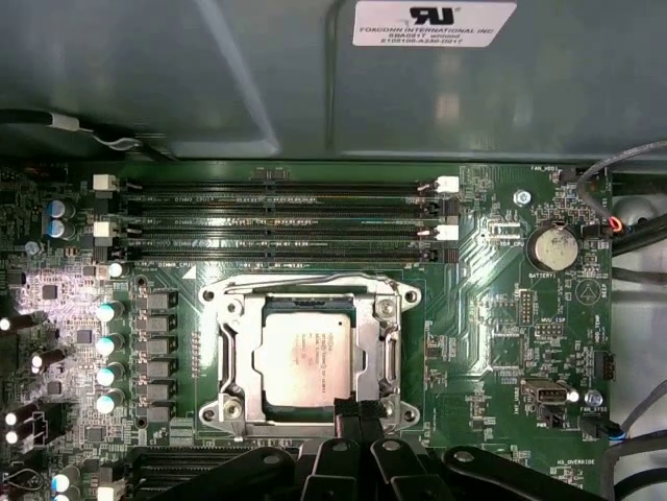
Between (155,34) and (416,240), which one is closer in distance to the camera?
(155,34)

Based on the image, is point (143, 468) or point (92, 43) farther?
point (143, 468)

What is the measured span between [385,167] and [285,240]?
0.057 metres

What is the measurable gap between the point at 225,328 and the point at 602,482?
188 millimetres

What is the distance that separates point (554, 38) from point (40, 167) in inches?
7.90

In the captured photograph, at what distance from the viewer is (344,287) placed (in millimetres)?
190

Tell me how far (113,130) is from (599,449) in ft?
0.856

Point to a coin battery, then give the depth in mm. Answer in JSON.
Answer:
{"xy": [551, 247], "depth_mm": 187}

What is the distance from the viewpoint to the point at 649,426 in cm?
20.8

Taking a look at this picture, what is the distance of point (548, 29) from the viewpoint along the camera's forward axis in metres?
0.084

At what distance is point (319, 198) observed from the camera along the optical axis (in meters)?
0.190

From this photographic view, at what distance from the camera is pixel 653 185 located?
209mm

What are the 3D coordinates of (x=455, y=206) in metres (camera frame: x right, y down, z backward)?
(0.053, -0.022, -0.178)

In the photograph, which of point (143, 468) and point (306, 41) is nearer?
point (306, 41)

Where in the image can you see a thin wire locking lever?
(314,280)

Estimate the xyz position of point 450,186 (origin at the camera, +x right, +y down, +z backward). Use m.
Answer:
(0.050, -0.030, -0.175)

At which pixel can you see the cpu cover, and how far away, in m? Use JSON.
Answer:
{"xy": [242, 356], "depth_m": 0.186}

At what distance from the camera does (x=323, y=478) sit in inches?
3.55

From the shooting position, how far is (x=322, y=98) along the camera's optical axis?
12.2 cm

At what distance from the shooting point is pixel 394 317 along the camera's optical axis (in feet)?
0.615
